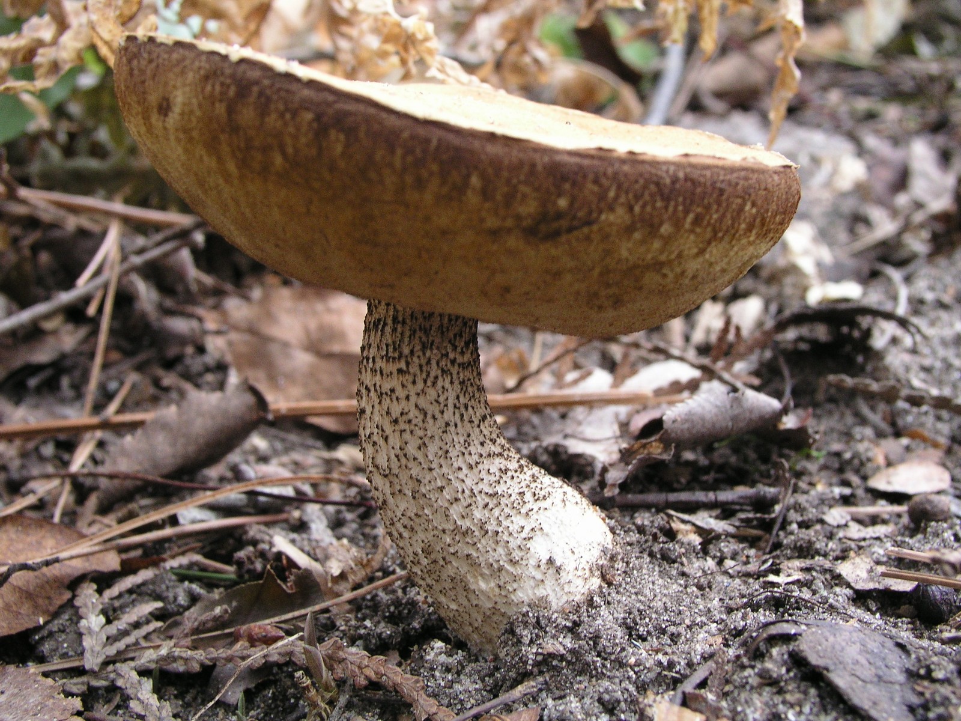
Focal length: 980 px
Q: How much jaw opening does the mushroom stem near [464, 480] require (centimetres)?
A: About 2.1 centimetres, judging by the image.
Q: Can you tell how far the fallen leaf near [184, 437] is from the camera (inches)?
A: 7.1 inches, roughly.
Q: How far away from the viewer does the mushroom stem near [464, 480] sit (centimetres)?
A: That's 13.5 centimetres.
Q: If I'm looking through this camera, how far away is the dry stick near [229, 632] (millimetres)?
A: 146 millimetres or so.
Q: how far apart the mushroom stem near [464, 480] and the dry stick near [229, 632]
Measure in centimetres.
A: Roughly 4.4 centimetres.
